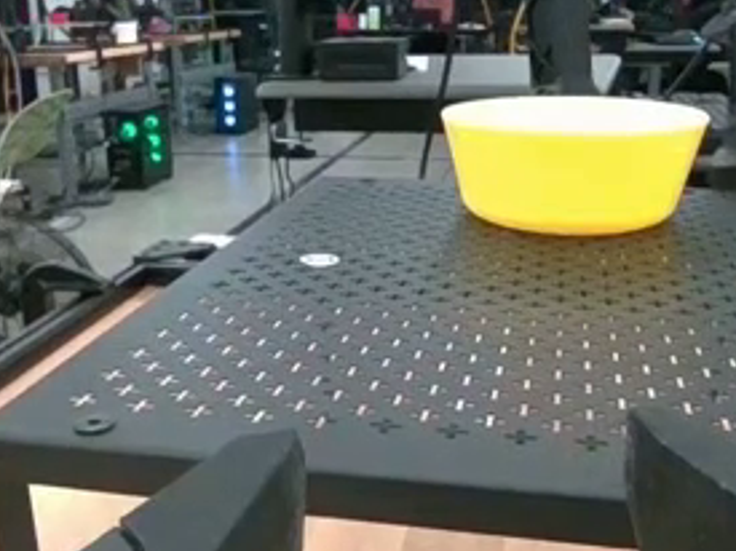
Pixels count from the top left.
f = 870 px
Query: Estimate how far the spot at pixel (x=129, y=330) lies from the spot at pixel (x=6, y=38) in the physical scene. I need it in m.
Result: Somewhere around 3.530 m.
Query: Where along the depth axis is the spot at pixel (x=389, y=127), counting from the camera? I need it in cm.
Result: Somewhere near 107.0 cm.
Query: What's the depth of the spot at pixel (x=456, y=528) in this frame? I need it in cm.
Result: It's roughly 18.2 cm from the lens.
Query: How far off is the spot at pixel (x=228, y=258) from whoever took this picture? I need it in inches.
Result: Roughly 14.0 in from the viewpoint.
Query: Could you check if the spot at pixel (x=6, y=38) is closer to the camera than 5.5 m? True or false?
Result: true
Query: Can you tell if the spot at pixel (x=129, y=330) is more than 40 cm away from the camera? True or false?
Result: false
